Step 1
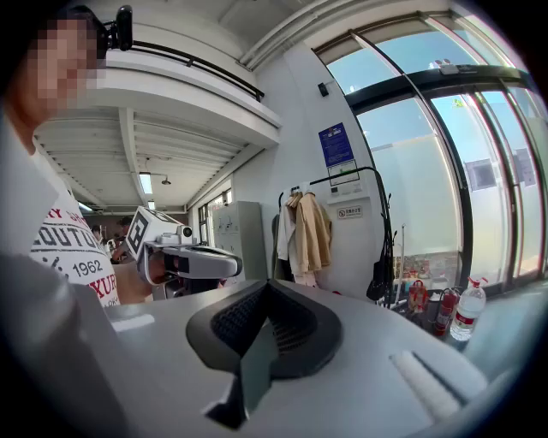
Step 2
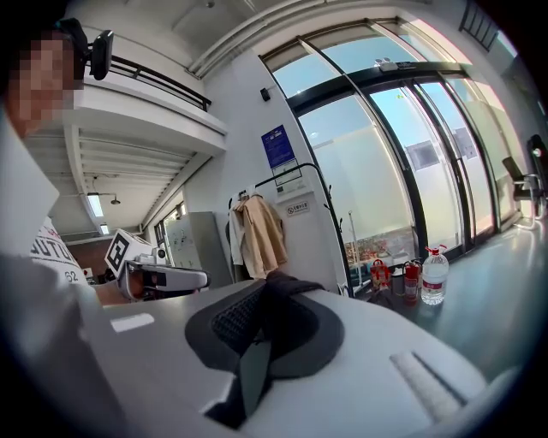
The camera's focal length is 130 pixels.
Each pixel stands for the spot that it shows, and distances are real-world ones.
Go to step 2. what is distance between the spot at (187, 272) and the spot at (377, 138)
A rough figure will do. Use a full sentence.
The segment joining the spot at (187, 272) and the spot at (377, 138) has a length of 203 cm.
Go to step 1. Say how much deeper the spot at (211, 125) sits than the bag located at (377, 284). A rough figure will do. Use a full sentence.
With the bag located at (377, 284) set to zero depth, the spot at (211, 125) sits at 55 cm.
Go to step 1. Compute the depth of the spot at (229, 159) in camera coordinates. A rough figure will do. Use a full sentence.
The camera sees the spot at (229, 159) at a depth of 257 cm.
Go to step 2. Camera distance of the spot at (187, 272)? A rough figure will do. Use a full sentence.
The spot at (187, 272) is at a depth of 16 cm.
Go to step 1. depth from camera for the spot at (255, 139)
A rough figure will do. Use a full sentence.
The spot at (255, 139) sits 173 cm from the camera.
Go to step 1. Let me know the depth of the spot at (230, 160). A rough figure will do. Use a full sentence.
Seen from the camera, the spot at (230, 160) lies at a depth of 262 cm.
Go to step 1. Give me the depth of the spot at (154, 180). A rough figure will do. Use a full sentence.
The camera sees the spot at (154, 180) at a depth of 265 cm.
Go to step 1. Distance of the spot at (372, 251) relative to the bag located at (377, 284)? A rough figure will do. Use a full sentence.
The actual distance between the bag located at (377, 284) and the spot at (372, 251) is close to 37 cm.
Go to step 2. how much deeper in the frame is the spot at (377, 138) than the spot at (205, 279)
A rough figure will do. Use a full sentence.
The extra depth of the spot at (377, 138) over the spot at (205, 279) is 102 cm.
